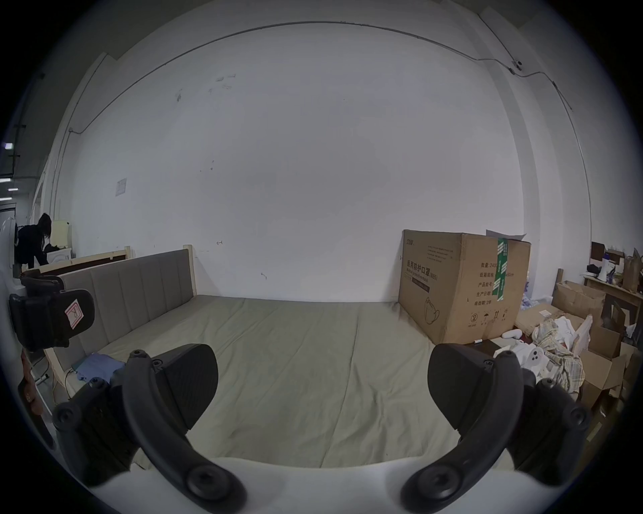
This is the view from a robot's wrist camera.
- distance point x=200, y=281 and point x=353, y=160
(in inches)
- Somewhere around 55.0 inches.
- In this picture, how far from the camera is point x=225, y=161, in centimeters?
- 112.6 centimeters from the camera.
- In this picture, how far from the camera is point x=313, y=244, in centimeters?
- Roughly 121.0 centimeters.
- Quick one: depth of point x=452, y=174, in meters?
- 1.110 meters.
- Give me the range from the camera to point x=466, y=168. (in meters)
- Roughly 1.093 meters from the viewpoint.
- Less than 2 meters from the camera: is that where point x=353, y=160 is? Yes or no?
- Yes
